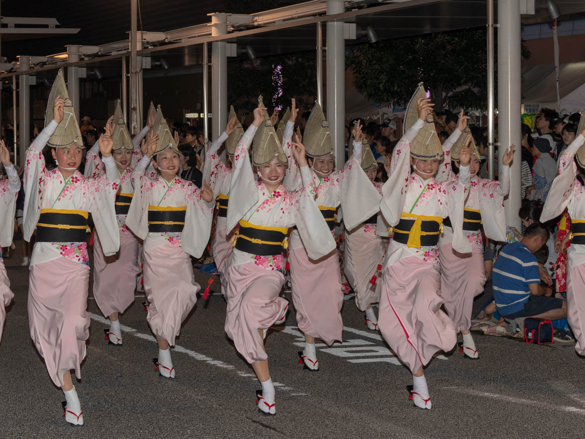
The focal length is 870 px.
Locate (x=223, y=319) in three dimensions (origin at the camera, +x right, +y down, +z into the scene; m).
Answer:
(-0.71, 1.01, 8.82)

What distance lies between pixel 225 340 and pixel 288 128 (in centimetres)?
198

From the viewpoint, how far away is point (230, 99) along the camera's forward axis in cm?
2068

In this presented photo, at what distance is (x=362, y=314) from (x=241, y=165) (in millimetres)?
3570

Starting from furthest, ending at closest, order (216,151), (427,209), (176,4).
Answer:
(176,4)
(216,151)
(427,209)

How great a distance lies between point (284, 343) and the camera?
303 inches

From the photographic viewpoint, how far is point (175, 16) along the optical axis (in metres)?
23.3

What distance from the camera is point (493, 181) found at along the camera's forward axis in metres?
7.70

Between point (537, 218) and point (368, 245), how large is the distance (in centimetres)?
166

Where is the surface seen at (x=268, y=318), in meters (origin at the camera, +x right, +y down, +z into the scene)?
(-0.16, 0.65, 5.75)

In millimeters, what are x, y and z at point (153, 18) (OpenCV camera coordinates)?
(-3805, -5517, 23736)

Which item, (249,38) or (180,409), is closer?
(180,409)

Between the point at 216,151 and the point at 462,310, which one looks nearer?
the point at 462,310

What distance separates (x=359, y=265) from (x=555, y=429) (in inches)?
145

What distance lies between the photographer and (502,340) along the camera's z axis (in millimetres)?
7810

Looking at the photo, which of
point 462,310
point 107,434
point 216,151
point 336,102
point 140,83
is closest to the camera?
point 107,434

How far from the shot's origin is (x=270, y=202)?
236 inches

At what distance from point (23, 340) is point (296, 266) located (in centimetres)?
263

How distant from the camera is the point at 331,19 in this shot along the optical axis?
991cm

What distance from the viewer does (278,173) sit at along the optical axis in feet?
19.8

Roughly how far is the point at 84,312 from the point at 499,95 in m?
4.81

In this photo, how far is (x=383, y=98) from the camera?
1364 cm

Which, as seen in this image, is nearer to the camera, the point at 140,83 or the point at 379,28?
the point at 379,28
